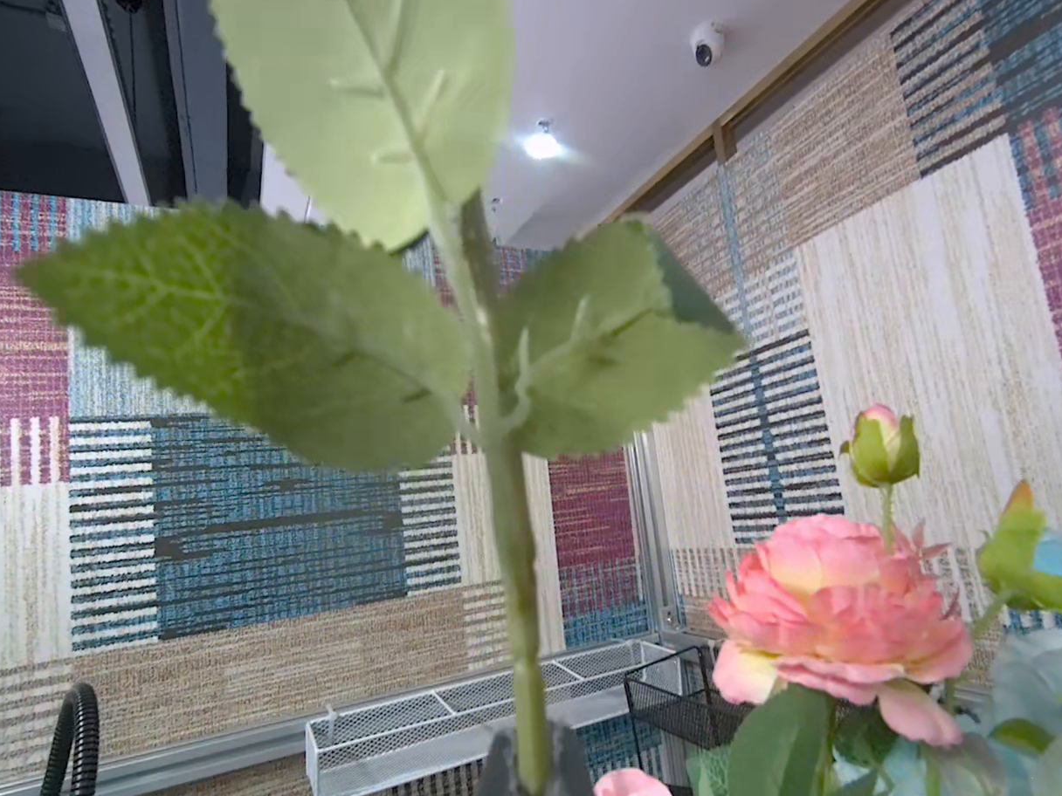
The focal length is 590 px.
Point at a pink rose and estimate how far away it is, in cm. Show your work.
Pixel: (835, 616)
Endpoints: (830, 694), (866, 526)
Span in pixels = √((866 − 830)² + (694 − 526)²) = 172 px
Physical span ≈ 5.5 cm
Distance from the camera = focal length × physical span / span in pixels = 590 × 5.5 / 172 = 18.9 cm
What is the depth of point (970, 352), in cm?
49.2
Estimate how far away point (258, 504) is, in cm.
65.4
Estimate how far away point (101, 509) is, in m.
0.588
